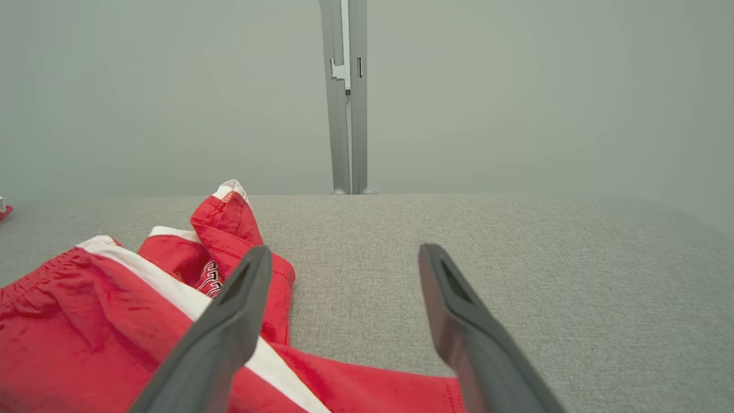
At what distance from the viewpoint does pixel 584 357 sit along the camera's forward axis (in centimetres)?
25.9

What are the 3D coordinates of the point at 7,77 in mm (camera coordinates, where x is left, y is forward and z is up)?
(748, 697, 274)

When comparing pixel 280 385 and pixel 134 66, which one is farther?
pixel 134 66

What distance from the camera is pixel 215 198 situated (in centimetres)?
32.7

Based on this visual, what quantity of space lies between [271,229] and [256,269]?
1.048ft

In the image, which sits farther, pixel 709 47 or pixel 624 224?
pixel 709 47

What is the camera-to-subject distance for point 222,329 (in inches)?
2.98

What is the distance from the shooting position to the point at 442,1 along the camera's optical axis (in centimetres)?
64.7

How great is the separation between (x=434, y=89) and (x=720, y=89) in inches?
18.95

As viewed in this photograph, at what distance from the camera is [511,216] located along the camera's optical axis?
17.13 inches

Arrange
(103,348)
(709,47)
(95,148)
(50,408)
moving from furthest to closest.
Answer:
(95,148) > (709,47) > (103,348) > (50,408)

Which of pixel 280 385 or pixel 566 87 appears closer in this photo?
pixel 280 385

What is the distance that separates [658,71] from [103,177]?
3.673 feet

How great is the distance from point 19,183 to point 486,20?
3.544 ft

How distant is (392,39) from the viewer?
2.221 ft

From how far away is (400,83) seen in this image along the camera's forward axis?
0.710m

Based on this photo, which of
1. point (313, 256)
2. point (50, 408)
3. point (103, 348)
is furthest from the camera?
point (313, 256)

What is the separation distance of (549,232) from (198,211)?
35.0cm

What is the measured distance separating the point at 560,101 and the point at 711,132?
277 mm

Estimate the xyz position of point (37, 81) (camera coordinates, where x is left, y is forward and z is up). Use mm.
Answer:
(680, 702, 262)

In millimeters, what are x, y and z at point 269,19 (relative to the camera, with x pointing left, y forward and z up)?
(173, 659, 332)

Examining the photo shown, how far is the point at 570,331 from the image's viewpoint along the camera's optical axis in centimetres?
27.9

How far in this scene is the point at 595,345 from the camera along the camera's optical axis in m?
0.269
